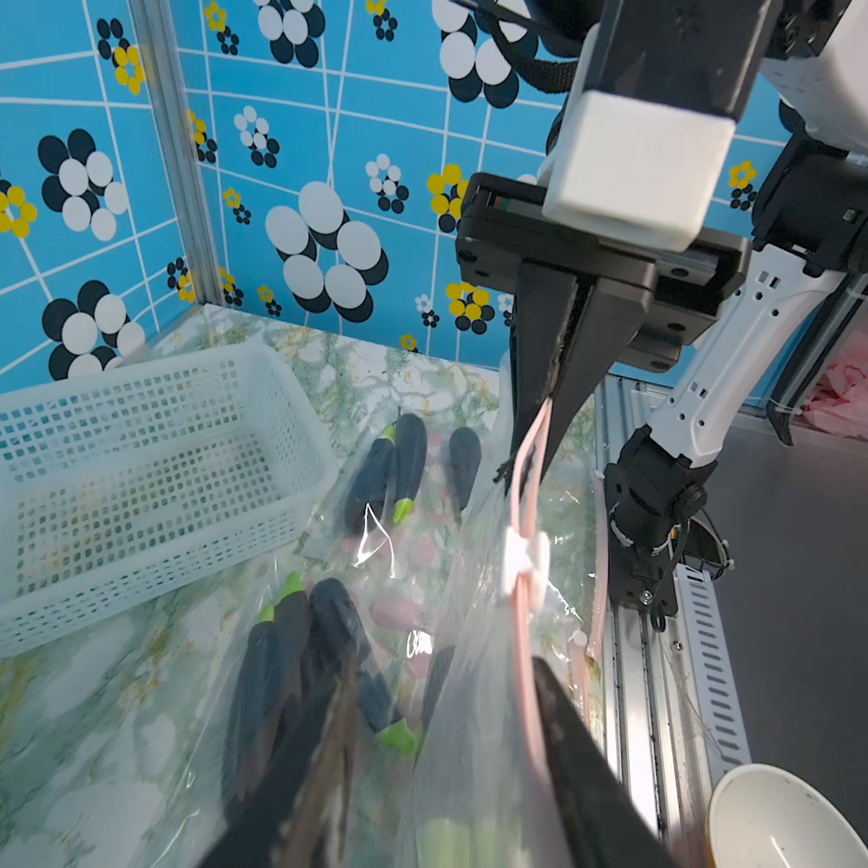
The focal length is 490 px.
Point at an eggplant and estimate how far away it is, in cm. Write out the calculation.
Location: (409, 426)
Edge pixels: (408, 515), (411, 414)
Size in pixels = √((411 - 408)² + (515 - 414)²) = 101 px
Physical size ≈ 13.5 cm
Distance = focal length × physical size / size in pixels = 490 × 13.5 / 101 = 65.5 cm
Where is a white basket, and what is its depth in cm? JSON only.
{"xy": [81, 492], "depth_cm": 56.2}
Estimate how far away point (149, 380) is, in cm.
58.3
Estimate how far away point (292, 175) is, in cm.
79.4
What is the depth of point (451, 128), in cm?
69.7
